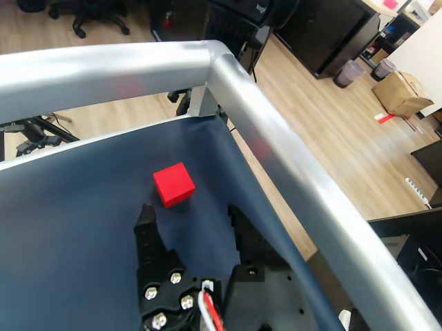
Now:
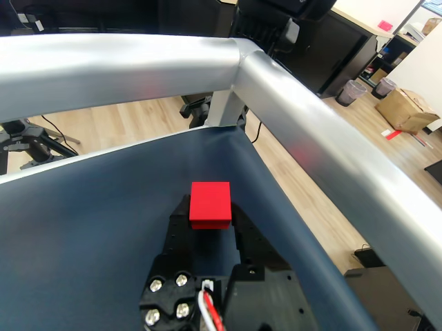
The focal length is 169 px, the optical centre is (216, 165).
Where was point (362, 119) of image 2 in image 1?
[358, 102]
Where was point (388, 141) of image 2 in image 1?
[380, 124]
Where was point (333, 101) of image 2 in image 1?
[331, 82]
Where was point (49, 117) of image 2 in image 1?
hidden
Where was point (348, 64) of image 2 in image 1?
[348, 43]
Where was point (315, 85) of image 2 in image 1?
[315, 64]
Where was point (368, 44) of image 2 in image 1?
[370, 22]
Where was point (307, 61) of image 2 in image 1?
[308, 37]
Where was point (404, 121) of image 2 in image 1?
[398, 105]
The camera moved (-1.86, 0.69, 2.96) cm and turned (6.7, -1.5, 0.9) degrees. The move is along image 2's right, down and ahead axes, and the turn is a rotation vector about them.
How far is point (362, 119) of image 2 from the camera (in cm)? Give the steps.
Match in image 1: (358, 102)
Lens distortion: small
With the camera's turn undone = (358, 102) rotated by (-6.7, 1.5, -0.9) degrees = (359, 120)
Shift in x = 359 - 362 = -3 px, too small to triangulate
Depth by eye ≈ 227.5 cm
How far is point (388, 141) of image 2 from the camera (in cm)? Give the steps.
Match in image 1: (380, 124)
Lens distortion: small
With the camera's turn undone = (380, 124) rotated by (-6.7, 1.5, -0.9) degrees = (384, 141)
Shift in x = 384 - 388 = -4 px, too small to triangulate
Depth by eye ≈ 207.1 cm
